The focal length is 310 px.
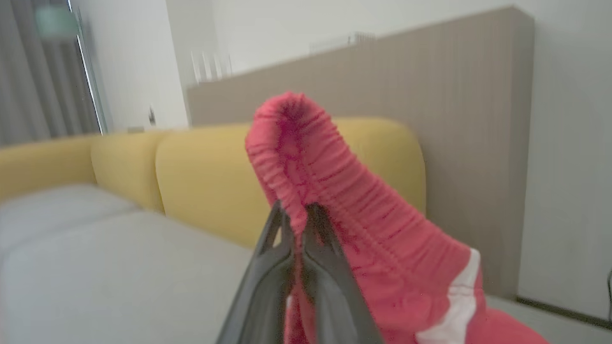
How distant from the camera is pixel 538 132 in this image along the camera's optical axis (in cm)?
89.2

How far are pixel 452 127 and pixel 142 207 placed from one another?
133.9 centimetres

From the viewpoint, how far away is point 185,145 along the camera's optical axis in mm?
1208

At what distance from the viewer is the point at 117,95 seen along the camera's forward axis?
2.472 m

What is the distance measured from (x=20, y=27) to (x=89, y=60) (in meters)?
0.595

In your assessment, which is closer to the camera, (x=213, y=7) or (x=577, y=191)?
(x=577, y=191)

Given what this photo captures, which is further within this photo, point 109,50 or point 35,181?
point 109,50

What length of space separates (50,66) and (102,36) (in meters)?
0.823

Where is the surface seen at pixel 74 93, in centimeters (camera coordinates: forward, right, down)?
(291.7, -223.9, -76.0)

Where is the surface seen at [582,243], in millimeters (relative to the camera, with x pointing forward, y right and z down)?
(866, 780, 201)

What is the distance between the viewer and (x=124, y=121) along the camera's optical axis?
2.504 m

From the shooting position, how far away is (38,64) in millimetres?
2695

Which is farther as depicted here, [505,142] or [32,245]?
[32,245]

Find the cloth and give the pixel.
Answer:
(398,295)

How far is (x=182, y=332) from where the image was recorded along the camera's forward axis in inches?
20.91

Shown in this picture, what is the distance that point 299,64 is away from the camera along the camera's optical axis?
1094 millimetres

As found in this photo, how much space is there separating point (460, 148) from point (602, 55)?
427 millimetres

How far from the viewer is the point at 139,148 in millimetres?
1520
